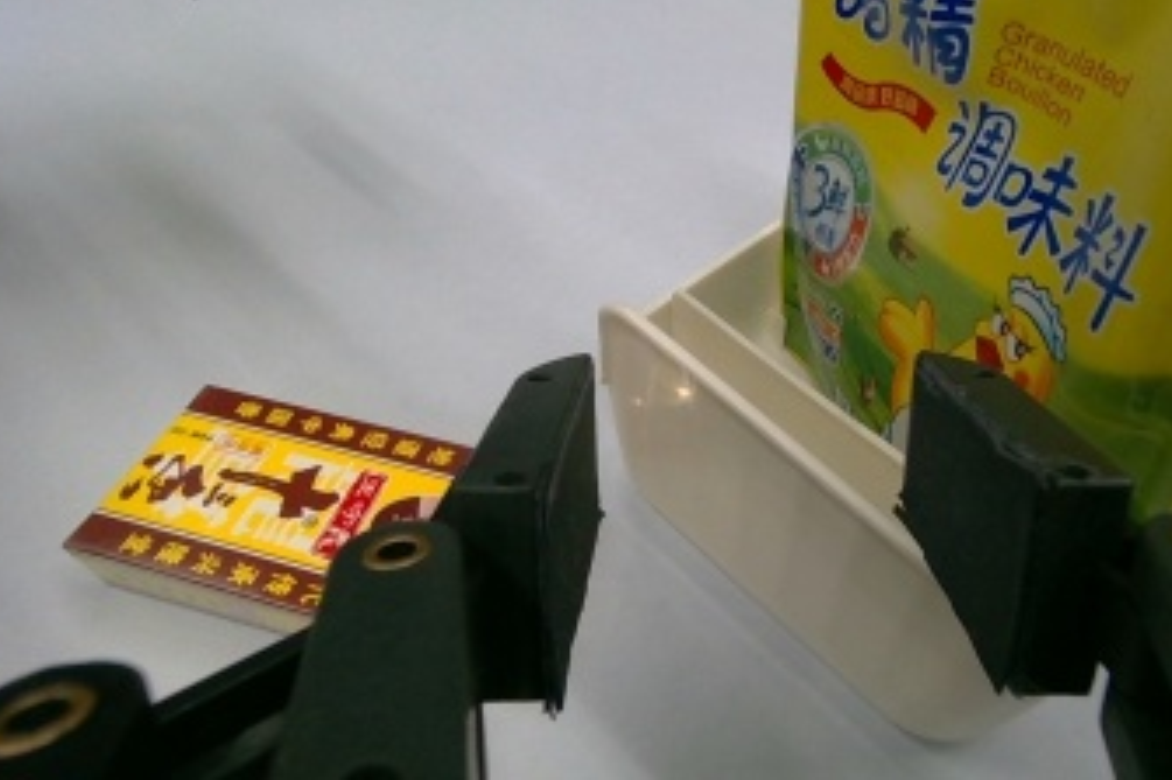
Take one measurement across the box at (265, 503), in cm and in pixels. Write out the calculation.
Physical size ≈ 6.3 cm
Edge pixels: (236, 621), (289, 407)
Apparent size = √((289 - 236)² + (621 - 407)²) = 220 px
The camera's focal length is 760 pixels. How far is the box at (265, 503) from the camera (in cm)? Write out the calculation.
Depth = focal length × physical size / apparent size = 760 × 6.3 / 220 = 21.8 cm
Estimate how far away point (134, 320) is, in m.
0.29
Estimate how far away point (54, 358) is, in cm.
27.5
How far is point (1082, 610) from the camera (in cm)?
7.4
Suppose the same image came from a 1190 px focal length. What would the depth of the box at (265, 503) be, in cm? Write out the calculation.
Depth = focal length × physical size / apparent size = 1190 × 6.3 / 220 = 34.1 cm
